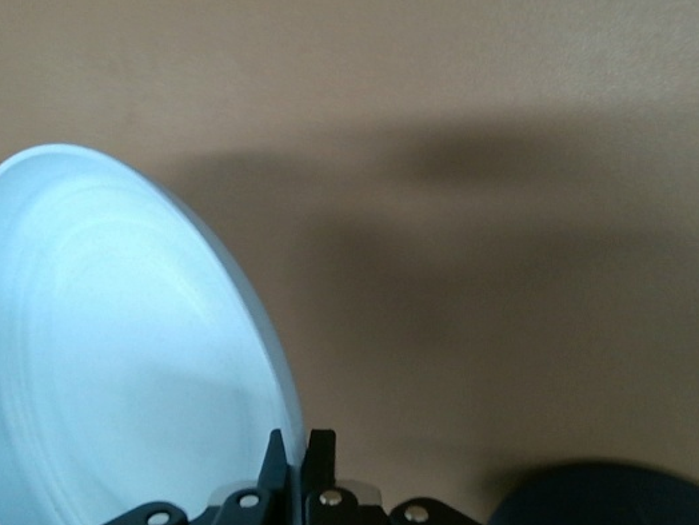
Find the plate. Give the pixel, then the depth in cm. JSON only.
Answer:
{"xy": [108, 362], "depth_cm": 21.9}

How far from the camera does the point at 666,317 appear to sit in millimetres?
246

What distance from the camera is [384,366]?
31.1 cm

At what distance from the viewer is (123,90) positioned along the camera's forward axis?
329 millimetres

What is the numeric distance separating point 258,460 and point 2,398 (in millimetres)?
136

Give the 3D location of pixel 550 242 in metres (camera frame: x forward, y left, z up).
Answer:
(0.257, -0.099, 0.010)

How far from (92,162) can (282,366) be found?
9.9cm

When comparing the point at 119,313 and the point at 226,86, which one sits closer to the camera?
the point at 119,313

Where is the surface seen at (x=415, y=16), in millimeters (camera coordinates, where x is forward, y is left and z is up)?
(252, -32, 119)

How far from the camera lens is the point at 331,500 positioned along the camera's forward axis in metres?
0.12

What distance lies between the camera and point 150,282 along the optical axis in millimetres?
200

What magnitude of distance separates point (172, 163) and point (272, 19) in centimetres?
11.2

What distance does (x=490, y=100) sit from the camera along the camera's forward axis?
25.0cm

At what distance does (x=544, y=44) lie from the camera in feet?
0.77

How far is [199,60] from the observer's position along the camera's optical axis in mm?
303

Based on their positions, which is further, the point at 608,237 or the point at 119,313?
the point at 608,237

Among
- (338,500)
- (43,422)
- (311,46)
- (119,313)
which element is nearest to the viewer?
(338,500)

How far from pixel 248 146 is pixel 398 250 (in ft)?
0.35
